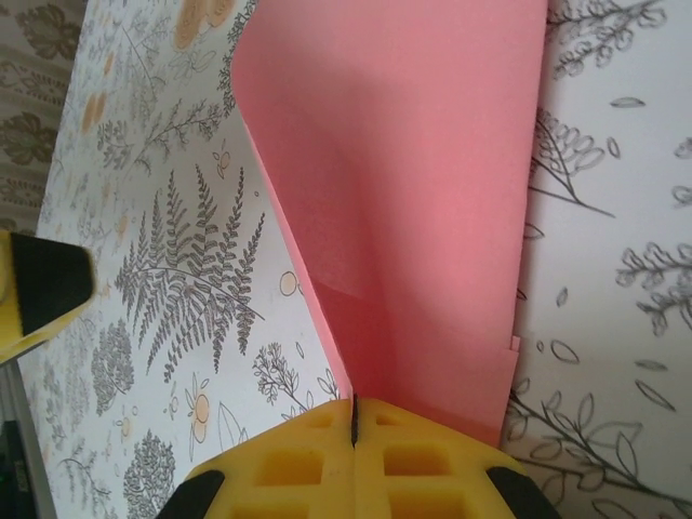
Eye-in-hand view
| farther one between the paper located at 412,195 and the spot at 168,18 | spot at 168,18 |
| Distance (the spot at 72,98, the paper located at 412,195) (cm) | 51 |
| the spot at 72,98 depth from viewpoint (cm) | 46 |
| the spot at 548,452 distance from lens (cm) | 7 |
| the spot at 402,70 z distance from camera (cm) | 11 |
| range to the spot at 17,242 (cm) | 11 |
